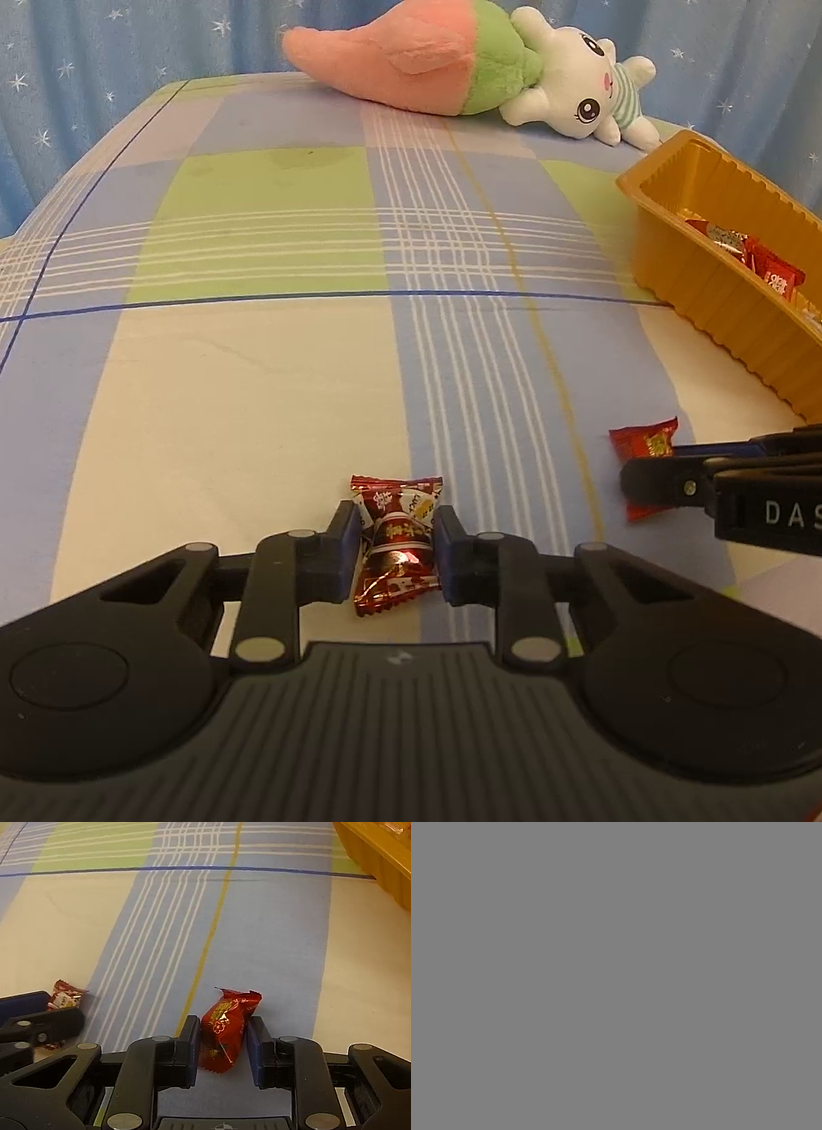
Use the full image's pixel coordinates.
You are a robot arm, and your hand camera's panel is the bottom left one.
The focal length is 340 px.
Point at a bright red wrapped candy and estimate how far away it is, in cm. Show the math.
Location: (226, 1019)
Opposite edges: (206, 1070), (238, 991)
Apparent span = sqrt((238 - 206)^2 + (1070 - 991)^2) = 85 px
Real span ≈ 3.7 cm
Distance from the camera = focal length * real span / apparent span = 340 * 3.7 / 85 = 14.8 cm
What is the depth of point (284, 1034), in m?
0.167
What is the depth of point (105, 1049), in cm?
18.7
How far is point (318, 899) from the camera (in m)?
0.204
